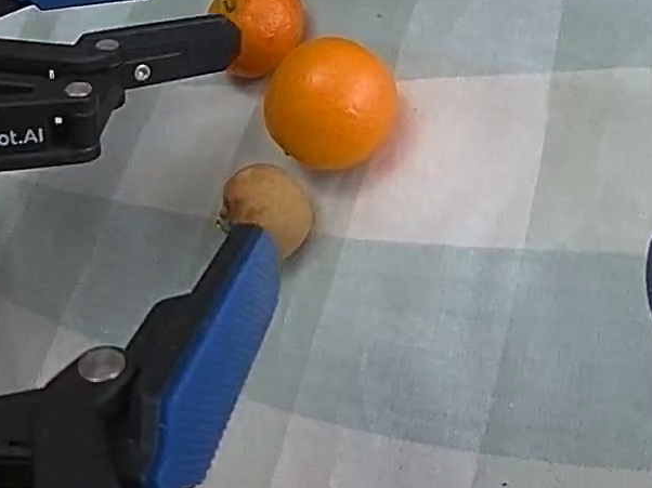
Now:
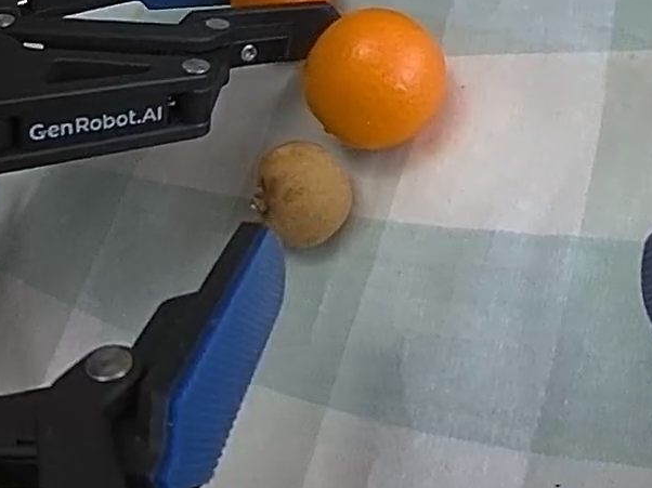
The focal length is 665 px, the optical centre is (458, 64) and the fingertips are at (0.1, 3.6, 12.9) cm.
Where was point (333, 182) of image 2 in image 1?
[294, 202]
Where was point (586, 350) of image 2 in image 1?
[530, 355]
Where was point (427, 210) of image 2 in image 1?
[383, 226]
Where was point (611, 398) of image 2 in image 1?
[554, 401]
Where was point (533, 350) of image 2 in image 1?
[481, 356]
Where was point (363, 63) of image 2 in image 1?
[317, 89]
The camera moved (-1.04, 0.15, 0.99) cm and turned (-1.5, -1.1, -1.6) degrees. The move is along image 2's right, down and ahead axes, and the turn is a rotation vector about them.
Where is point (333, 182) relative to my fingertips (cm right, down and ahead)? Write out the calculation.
Match in image 1: (294, 202)
Lens distortion: too large to triangulate
Depth ≈ 16.5 cm
Right of the camera = (x - centre x) * depth / focal length = (333 - 458) * 16.5 / 665 = -3.1 cm
Down from the camera = (y - centre y) * depth / focal length = (182 - 64) * 16.5 / 665 = 2.9 cm
From the fingertips = (right, down, depth) - fingertips = (-3.1, 2.9, 16.5) - (0.1, 3.6, 12.9) = (-3.2, -0.7, 3.6) cm
Between the fingers? no
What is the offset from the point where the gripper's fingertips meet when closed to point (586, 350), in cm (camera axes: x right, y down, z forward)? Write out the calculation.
Match in image 1: (530, 355)
Lens distortion: too large to triangulate
Depth ≈ 13.5 cm
Right of the camera ≈ 2.8 cm
Down from the camera ≈ 6.3 cm
From the fingertips = (right, down, depth) - fingertips = (2.8, 6.3, 13.5) - (0.1, 3.6, 12.9) = (2.7, 2.7, 0.6) cm
Between the fingers? no
